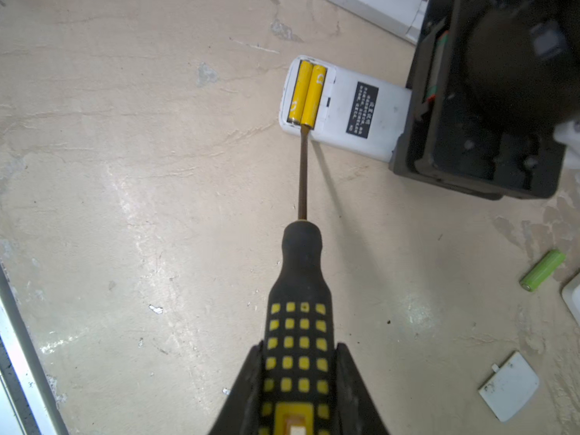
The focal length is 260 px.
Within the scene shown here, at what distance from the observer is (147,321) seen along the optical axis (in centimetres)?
19.4

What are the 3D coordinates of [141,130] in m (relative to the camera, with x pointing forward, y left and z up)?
(0.196, 0.110, 0.061)

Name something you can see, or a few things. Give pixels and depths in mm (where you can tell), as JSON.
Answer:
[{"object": "remote", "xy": [386, 127], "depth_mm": 195}, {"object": "screwdriver", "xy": [300, 267]}, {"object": "yellow batteries", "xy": [312, 93], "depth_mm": 191}]

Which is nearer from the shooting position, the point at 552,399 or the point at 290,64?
the point at 290,64

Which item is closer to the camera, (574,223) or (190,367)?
(190,367)

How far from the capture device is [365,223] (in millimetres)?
212

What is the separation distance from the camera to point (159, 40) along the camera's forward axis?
198 mm

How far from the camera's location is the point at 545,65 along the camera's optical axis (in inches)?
3.15

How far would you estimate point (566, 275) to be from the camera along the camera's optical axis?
0.760 feet

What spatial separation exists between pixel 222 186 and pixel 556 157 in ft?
0.63

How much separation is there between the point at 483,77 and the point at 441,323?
0.613ft

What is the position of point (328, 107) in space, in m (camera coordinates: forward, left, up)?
(0.192, -0.029, 0.077)

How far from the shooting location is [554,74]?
0.260ft

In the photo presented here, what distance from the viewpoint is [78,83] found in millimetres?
192

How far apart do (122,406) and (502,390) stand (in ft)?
0.99

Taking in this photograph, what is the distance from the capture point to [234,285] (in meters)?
0.20

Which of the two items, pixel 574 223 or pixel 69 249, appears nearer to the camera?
pixel 69 249

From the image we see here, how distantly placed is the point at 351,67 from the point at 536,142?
0.14 metres
